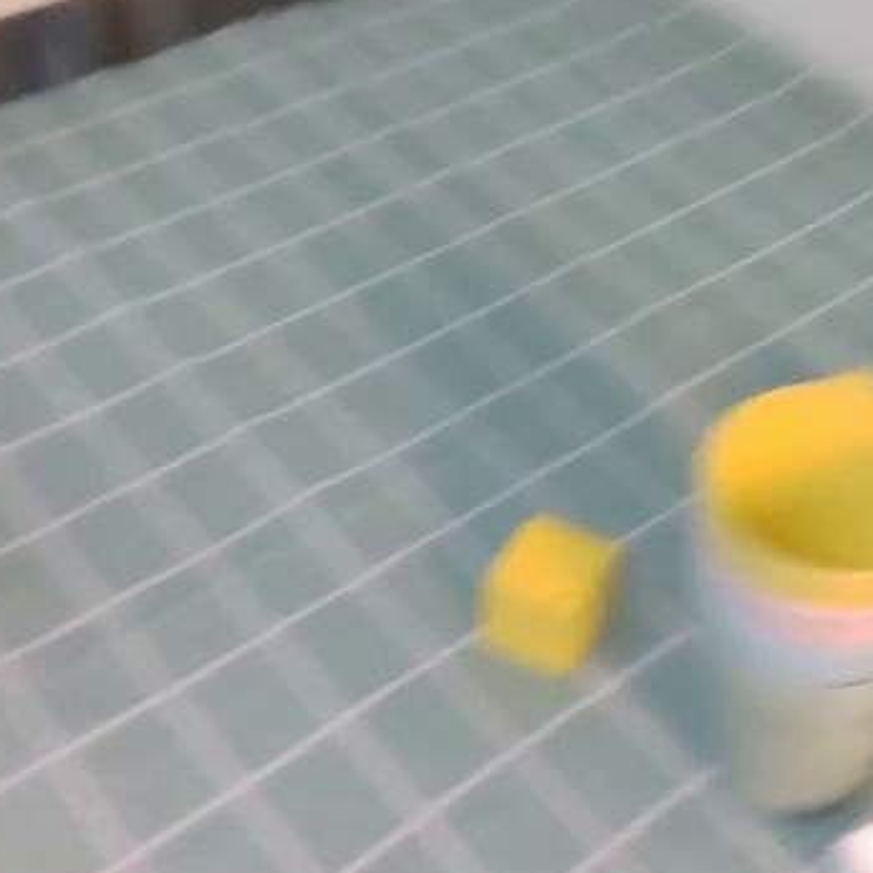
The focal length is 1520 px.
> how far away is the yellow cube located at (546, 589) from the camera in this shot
546 millimeters
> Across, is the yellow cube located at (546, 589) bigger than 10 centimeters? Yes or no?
no
